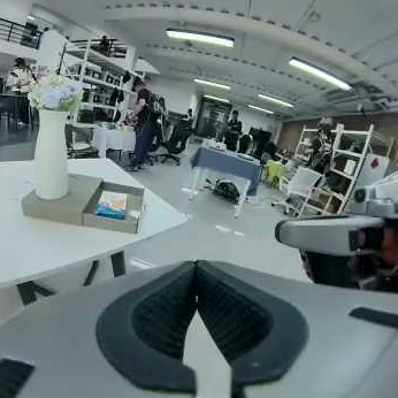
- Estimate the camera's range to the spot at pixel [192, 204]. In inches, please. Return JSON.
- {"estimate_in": 95.6}
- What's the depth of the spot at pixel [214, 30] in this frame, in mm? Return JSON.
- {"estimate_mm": 2268}
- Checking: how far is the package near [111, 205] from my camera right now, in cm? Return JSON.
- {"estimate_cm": 52.0}
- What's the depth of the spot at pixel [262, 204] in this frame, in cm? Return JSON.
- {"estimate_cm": 312.0}
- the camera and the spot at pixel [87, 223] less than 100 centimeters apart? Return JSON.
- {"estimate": true}
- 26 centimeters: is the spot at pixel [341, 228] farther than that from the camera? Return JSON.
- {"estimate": false}
